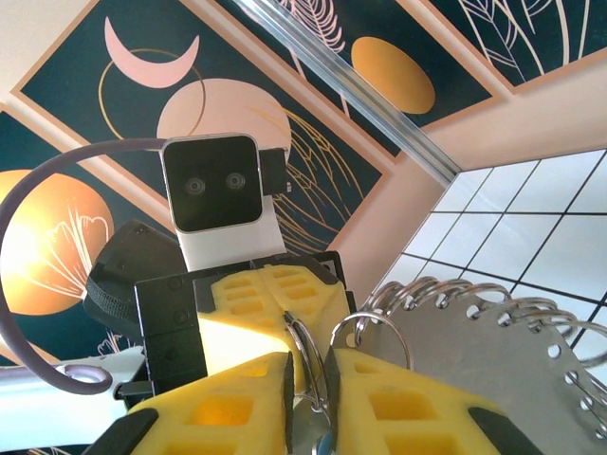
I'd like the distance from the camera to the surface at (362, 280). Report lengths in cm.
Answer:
78.0 cm
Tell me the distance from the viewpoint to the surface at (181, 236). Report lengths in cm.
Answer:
17.6 cm
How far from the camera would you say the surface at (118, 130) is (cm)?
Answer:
67.5 cm
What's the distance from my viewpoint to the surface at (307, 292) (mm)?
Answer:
132 mm
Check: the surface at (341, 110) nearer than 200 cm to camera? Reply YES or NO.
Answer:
YES
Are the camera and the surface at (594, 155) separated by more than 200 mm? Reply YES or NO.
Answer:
YES
